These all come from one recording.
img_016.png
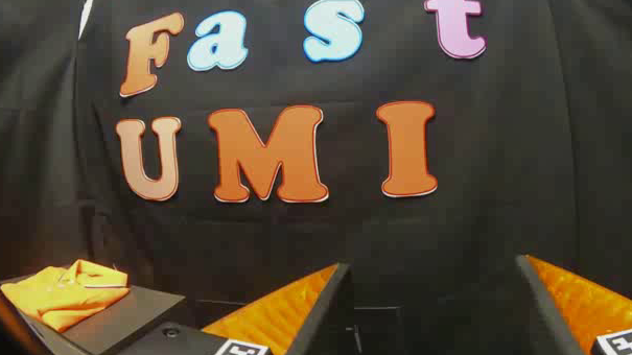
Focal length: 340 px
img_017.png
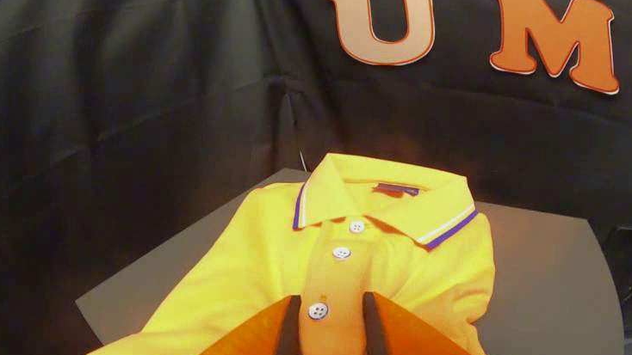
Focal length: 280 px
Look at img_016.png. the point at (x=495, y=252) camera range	0.904 m.
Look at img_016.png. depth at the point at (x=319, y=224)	0.985 m.
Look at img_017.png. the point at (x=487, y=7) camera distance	0.440 m.
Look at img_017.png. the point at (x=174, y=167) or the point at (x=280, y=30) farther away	The point at (x=280, y=30).
